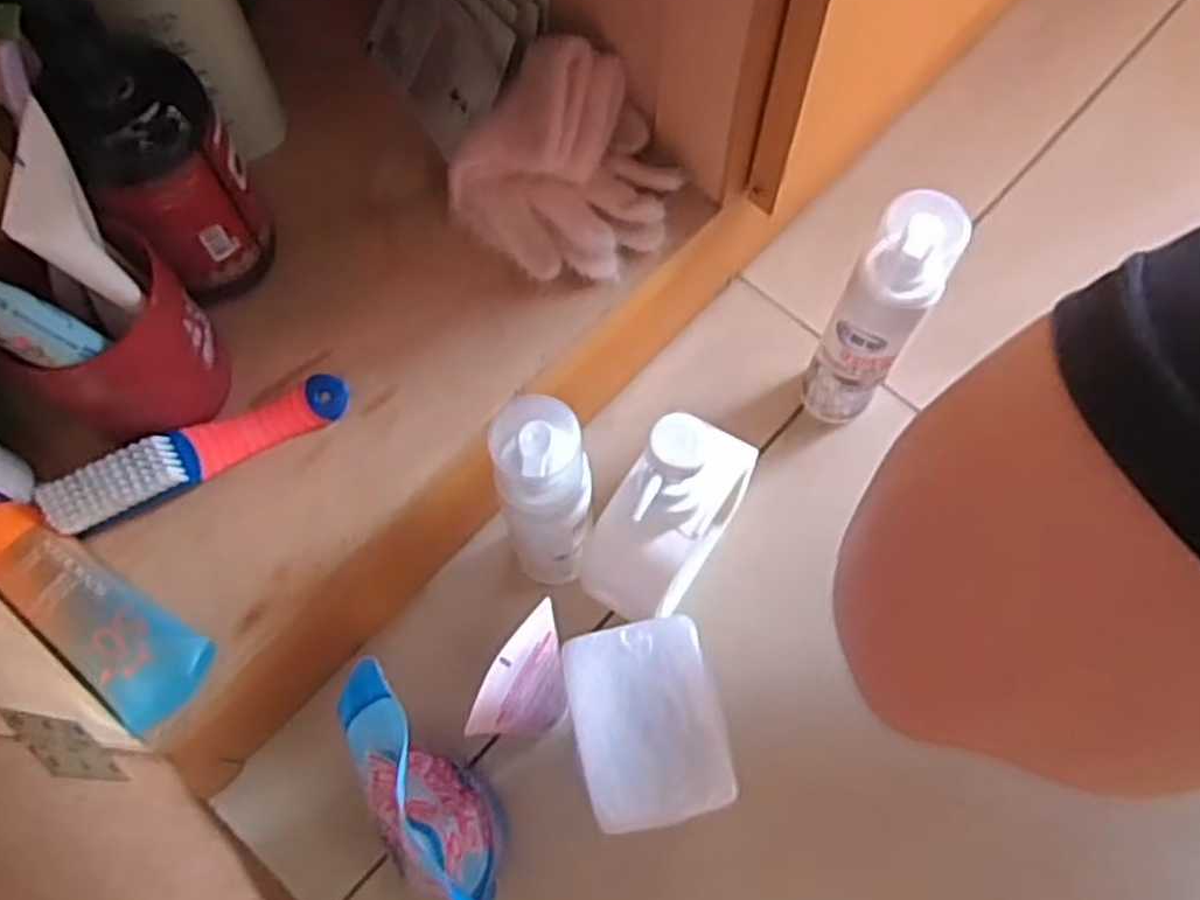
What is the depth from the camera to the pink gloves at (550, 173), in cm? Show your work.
Edges: (620, 62), (485, 246)
Physical size parallel to the image plane ≈ 12.5 cm
Apparent size = √((620 - 485)² + (246 - 62)²) = 228 px
Focal length ≈ 920 px
Depth = focal length × physical size / apparent size = 920 × 12.5 / 228 = 50.4 cm
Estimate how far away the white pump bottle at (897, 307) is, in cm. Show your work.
Edges: (943, 193), (825, 423)
Physical size parallel to the image plane ≈ 15.0 cm
Apparent size = √((943 - 825)² + (423 - 193)²) = 259 px
Depth = focal length × physical size / apparent size = 920 × 15.0 / 259 = 53.3 cm
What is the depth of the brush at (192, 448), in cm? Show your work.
Edges: (45, 519), (345, 382)
Physical size parallel to the image plane ≈ 16.7 cm
Apparent size = √((345 - 45)² + (519 - 382)²) = 330 px
Depth = focal length × physical size / apparent size = 920 × 16.7 / 330 = 46.6 cm
